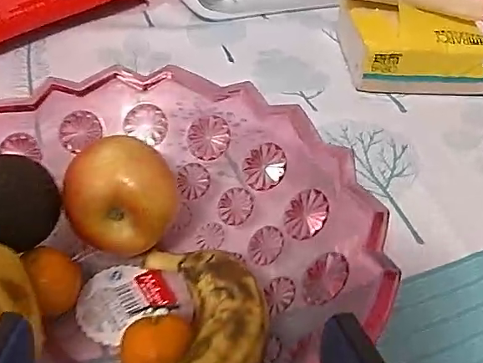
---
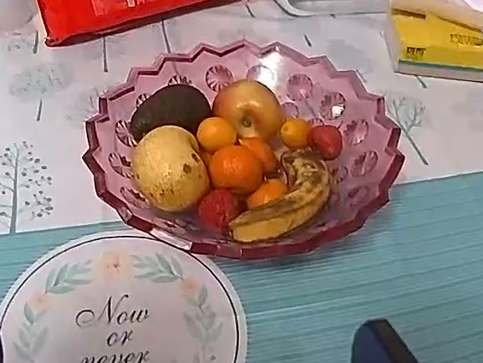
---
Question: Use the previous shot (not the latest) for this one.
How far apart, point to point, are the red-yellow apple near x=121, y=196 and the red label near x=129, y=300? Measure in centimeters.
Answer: Close to 6.3 cm.

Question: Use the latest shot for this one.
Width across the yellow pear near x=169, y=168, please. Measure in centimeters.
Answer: Maybe 5.6 cm.

